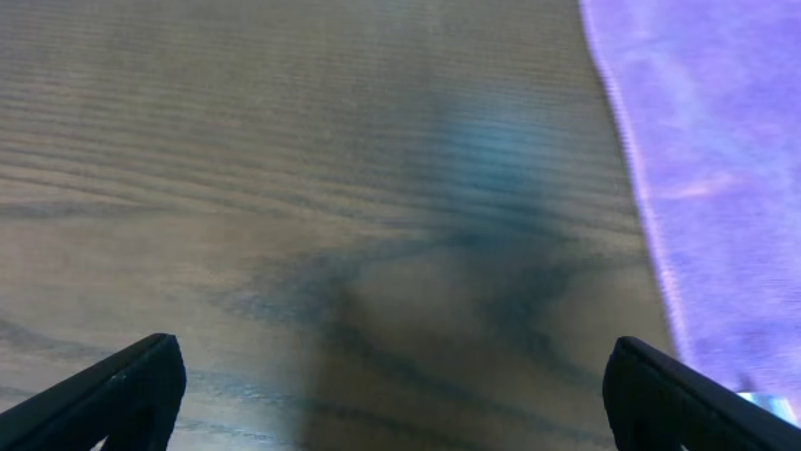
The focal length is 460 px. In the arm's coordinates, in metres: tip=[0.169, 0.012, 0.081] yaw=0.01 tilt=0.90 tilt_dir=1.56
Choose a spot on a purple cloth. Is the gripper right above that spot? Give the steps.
Purple cloth: pixel (716, 41)
Where the gripper would land: (382, 385)
Gap right in the picture: about 0.191 m
Gap up in the picture: about 0.183 m
Picture right, in the arm's axes = (cos(yaw), sin(yaw)) = (cos(0.01), sin(0.01)) = (1.000, 0.010)
Picture up, in the arm's axes = (-sin(yaw), cos(yaw)) = (-0.010, 1.000)
Move = gap right * picture right + gap up * picture up = 0.191 * (1.000, 0.010) + 0.183 * (-0.010, 1.000) = (0.189, 0.185) m
Target = tip + move = (0.169, 0.012) + (0.189, 0.185) = (0.358, 0.197) m
Length of the move = sqrt(0.189^2 + 0.185^2) = 0.264 m
Lined up (within 0.02 m)? 0.264 >= 0.02, so no
